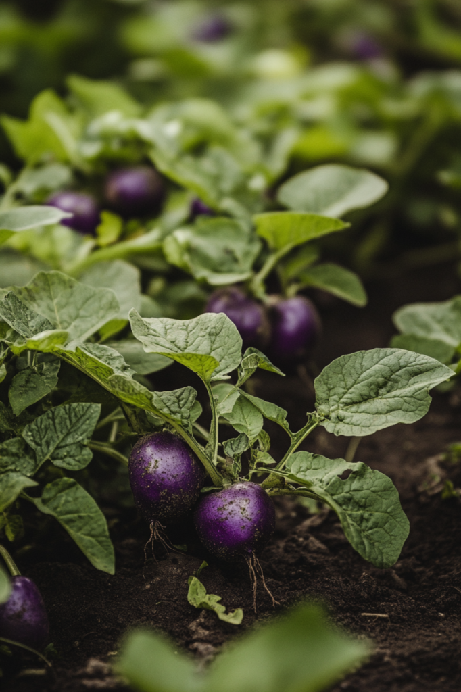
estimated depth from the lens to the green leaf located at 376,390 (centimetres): 63.4
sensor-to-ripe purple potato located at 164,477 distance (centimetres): 61.0
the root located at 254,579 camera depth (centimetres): 61.3
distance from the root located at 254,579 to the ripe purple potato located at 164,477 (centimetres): 9.6
